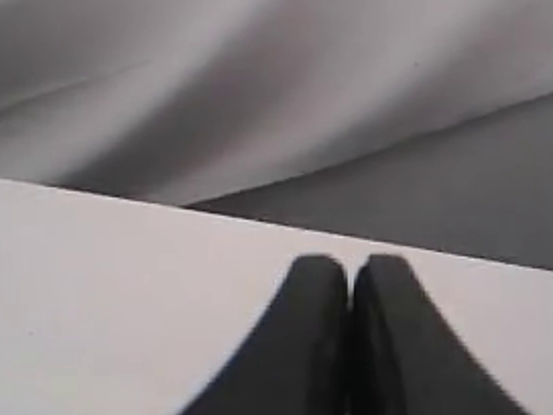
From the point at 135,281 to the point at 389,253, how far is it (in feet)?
0.644

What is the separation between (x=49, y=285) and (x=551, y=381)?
381 millimetres

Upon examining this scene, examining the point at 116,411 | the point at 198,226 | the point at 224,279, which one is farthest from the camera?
the point at 198,226

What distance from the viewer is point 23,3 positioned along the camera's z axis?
4.014 feet

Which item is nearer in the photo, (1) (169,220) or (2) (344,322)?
(2) (344,322)

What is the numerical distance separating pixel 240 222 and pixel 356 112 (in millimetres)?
283

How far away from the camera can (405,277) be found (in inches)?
4.27

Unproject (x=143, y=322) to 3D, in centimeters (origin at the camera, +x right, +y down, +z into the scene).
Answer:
(-9.2, 7.9, 72.2)

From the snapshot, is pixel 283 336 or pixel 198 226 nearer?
pixel 283 336

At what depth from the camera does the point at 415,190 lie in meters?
1.104

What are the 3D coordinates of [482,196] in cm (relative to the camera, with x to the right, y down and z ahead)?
(22.1, -1.2, 106.7)

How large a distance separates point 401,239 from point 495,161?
0.158 m

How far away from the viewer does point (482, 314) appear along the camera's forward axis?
689 mm

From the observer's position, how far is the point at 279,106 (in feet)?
3.732

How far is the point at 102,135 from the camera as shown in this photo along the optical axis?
125.9cm

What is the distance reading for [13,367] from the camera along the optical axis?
0.684m

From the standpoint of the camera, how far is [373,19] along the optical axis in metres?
1.027

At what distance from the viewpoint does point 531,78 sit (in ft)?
3.202

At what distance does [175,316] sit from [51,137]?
65.3cm

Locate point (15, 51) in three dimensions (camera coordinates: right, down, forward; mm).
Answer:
(-329, -197, 1275)

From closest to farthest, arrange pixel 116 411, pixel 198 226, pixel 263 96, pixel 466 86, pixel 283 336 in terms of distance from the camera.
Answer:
pixel 283 336, pixel 116 411, pixel 198 226, pixel 466 86, pixel 263 96

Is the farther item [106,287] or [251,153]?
[251,153]

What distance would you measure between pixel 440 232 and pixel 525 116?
18.0 centimetres
